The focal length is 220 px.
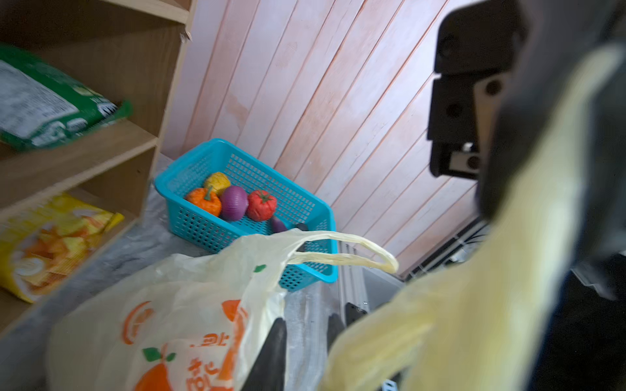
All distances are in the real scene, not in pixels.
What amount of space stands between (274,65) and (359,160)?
307mm

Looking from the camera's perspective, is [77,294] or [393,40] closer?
[77,294]

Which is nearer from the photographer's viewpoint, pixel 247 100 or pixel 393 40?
pixel 393 40

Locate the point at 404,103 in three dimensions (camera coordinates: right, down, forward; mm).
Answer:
(240, -224, 534)

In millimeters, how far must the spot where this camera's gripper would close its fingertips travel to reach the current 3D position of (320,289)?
451

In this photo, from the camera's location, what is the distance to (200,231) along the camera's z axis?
0.390m

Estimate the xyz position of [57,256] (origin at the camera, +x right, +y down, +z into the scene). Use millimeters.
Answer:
(-297, 61, 260)

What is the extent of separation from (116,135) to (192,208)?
125 millimetres

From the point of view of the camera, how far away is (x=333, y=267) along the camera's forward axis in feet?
1.412

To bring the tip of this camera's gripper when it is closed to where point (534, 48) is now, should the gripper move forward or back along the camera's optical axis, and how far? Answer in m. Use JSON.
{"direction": "back", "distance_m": 0.055}

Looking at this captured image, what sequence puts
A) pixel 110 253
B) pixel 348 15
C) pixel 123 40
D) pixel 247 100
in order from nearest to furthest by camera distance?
pixel 123 40, pixel 110 253, pixel 348 15, pixel 247 100

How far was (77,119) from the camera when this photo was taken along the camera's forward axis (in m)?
0.211

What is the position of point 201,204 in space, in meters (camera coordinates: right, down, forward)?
(-0.203, 0.005, 0.422)

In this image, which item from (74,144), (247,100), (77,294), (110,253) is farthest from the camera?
(247,100)

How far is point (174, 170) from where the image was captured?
0.376 metres

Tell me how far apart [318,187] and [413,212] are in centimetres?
30.5

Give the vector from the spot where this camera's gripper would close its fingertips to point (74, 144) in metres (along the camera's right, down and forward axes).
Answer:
(-0.237, -0.107, 0.130)

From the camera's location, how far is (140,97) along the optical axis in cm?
28.0

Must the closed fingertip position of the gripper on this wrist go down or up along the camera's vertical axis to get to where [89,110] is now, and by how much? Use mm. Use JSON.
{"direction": "up", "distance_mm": 140}

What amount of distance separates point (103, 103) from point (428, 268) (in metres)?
0.833

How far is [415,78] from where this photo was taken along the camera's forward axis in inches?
19.97

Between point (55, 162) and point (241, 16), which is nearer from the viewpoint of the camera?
point (55, 162)

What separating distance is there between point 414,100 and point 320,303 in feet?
1.639

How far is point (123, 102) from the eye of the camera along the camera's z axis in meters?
0.272

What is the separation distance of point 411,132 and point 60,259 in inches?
26.80

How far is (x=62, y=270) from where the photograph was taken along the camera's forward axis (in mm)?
259

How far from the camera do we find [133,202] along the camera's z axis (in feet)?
1.172
